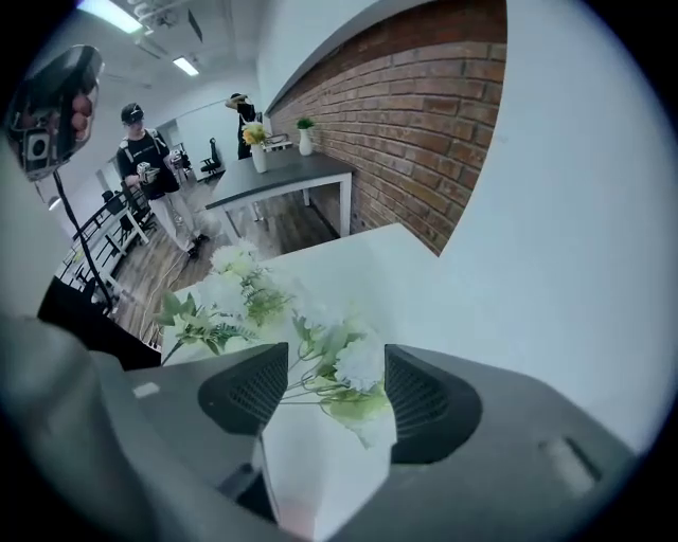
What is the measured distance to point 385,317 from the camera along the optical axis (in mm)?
256

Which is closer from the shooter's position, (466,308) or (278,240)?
(466,308)

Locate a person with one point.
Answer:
[143, 159]

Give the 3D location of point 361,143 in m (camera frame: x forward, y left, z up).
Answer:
(0.668, -0.120, 0.627)

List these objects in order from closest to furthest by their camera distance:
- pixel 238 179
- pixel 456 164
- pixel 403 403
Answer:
pixel 403 403 → pixel 456 164 → pixel 238 179

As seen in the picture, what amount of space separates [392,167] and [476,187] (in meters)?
0.472

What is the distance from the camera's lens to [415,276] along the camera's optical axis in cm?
30.5

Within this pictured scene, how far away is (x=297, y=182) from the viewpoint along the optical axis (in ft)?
2.421

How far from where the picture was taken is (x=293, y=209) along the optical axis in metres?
1.952

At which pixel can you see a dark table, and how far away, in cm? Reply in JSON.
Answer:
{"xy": [281, 170], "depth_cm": 82.8}

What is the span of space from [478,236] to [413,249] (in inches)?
5.74

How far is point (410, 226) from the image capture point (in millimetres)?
615

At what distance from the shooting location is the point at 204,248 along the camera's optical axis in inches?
62.41

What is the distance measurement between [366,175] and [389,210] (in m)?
0.234

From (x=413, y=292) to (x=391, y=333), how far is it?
0.311 ft

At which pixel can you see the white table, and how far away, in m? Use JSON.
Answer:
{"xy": [364, 249], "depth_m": 0.355}

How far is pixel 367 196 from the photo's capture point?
813 millimetres

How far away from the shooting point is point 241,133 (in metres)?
1.701

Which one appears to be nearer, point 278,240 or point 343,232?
point 343,232

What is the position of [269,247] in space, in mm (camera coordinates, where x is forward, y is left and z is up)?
(1521, 678, 227)
